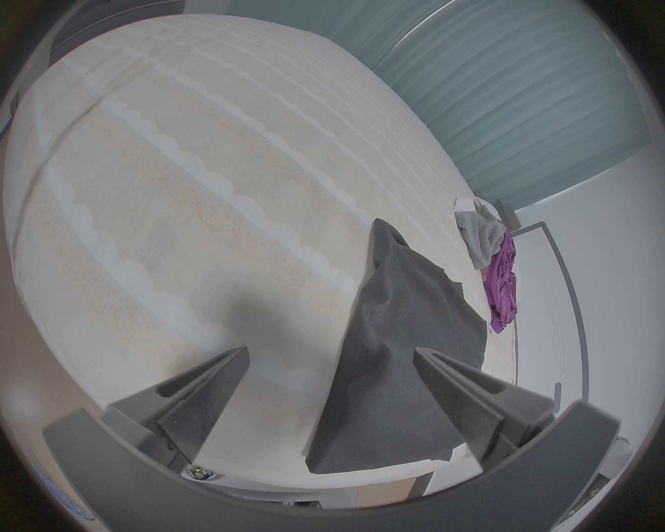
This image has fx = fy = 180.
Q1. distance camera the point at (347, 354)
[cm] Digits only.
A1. 11.1

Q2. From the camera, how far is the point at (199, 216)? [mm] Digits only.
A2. 91

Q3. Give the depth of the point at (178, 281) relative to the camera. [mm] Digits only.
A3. 77

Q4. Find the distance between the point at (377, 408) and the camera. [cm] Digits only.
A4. 10.2

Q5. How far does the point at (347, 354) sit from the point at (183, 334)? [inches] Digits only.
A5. 3.8

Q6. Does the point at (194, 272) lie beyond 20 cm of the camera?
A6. No.

